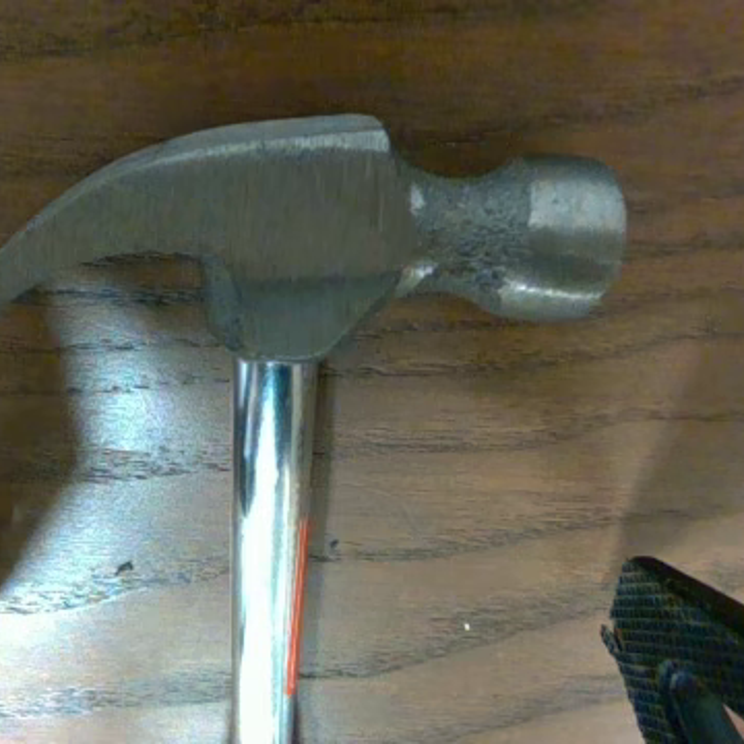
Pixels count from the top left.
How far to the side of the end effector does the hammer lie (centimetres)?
right 0.4 centimeters
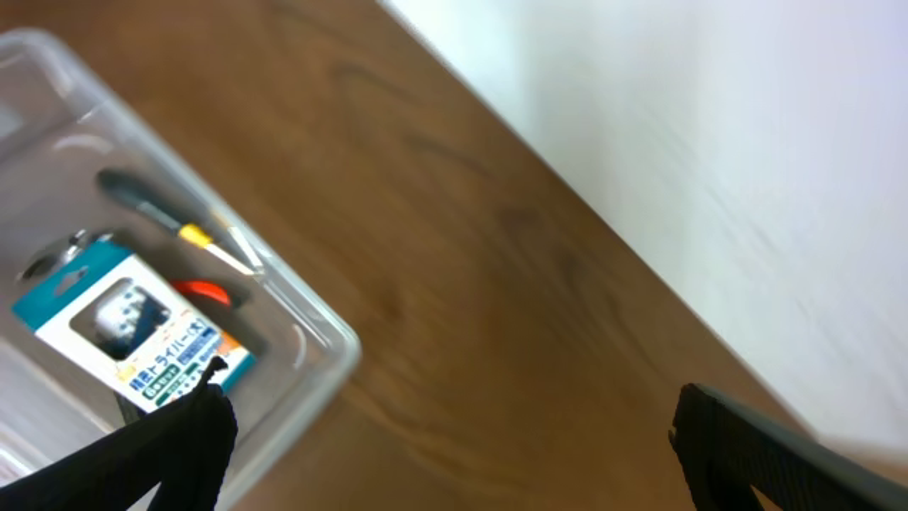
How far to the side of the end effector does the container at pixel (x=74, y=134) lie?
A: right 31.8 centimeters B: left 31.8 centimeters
B
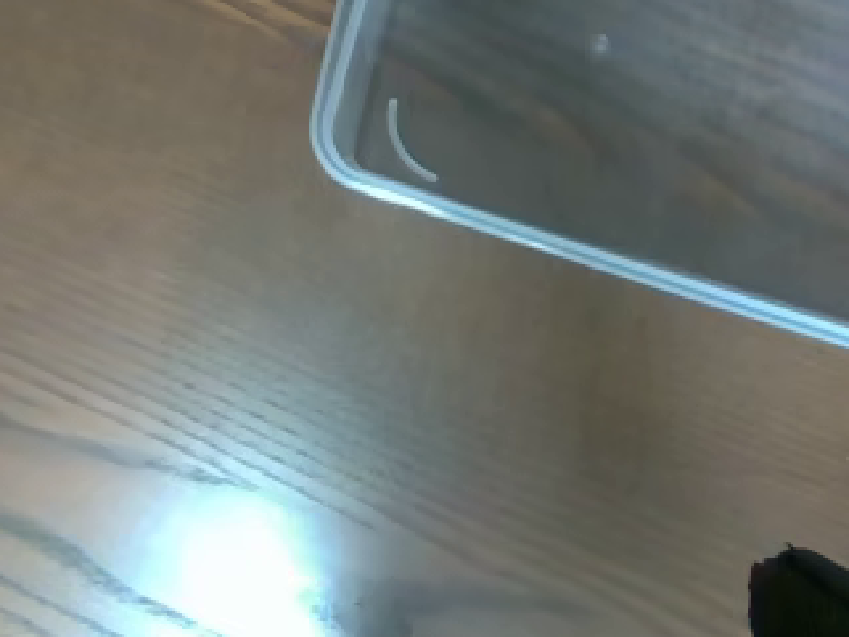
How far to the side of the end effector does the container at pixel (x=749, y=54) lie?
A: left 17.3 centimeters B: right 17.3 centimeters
B
